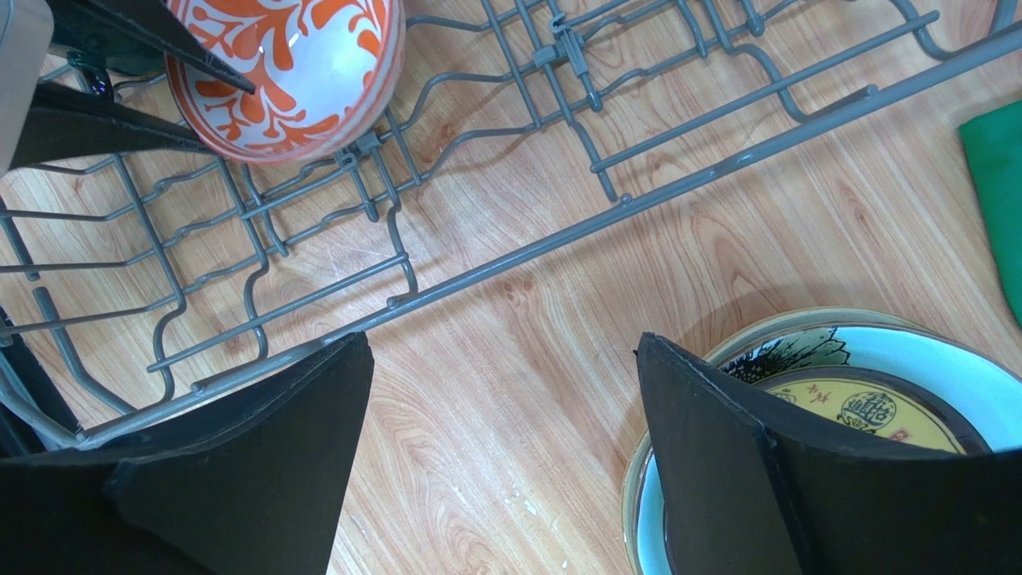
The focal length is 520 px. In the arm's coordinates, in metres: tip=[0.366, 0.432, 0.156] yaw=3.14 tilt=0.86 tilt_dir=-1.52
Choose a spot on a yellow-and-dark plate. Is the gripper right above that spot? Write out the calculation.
Yellow-and-dark plate: pixel (883, 413)
Where the gripper would land: (521, 310)
Offset right in the picture ≈ 0.171 m
Offset up in the picture ≈ -0.048 m
Picture right, in the arm's axes = (cos(yaw), sin(yaw)) = (cos(3.14), sin(3.14)) = (-1.000, 0.002)
Picture up, in the arm's axes = (-sin(yaw), cos(yaw)) = (-0.002, -1.000)
Move = offset right * picture right + offset up * picture up = 0.171 * (-1.000, 0.002) + (-0.048) * (-0.002, -1.000) = (-0.171, 0.048) m
New position = tip + move = (0.366, 0.432) + (-0.171, 0.048) = (0.195, 0.480) m
Length of the move = sqrt((-0.171)^2 + 0.048^2) = 0.178 m
Lined up (within 0.02 m)? 0.178 >= 0.02, so no
